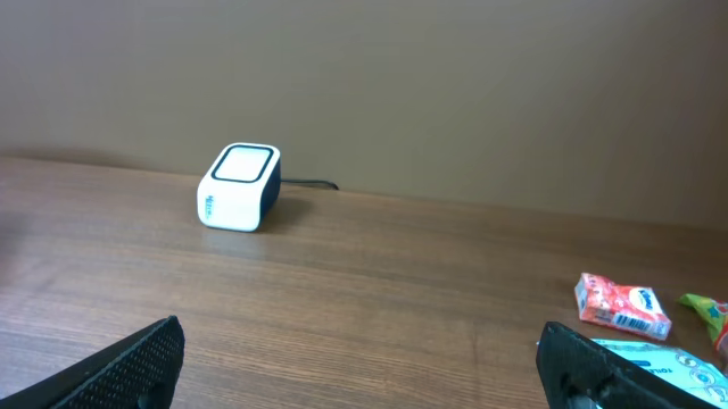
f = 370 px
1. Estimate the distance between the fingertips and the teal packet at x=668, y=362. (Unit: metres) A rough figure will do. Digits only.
0.34
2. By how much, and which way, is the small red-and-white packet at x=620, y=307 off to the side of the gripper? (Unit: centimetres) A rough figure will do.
right: 26
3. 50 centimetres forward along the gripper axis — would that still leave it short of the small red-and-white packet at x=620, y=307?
No
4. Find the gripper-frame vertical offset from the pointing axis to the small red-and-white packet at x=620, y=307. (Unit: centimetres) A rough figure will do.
down: 17
